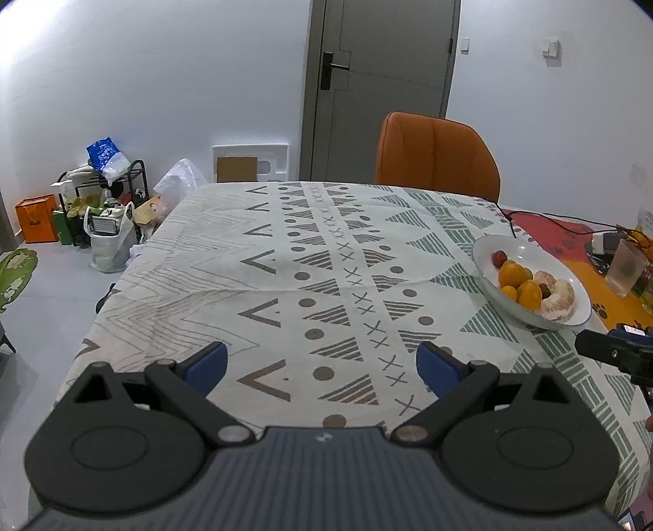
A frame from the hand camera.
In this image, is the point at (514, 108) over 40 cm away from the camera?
yes
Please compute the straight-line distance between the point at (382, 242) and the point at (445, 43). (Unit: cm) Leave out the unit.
174.4
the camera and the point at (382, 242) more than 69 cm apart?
no
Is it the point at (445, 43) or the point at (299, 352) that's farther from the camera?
point at (445, 43)
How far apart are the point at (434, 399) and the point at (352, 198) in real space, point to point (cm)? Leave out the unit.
40.9
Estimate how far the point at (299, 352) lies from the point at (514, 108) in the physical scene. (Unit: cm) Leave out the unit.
142.5
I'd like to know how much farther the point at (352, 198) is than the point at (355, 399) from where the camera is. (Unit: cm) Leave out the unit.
32.3
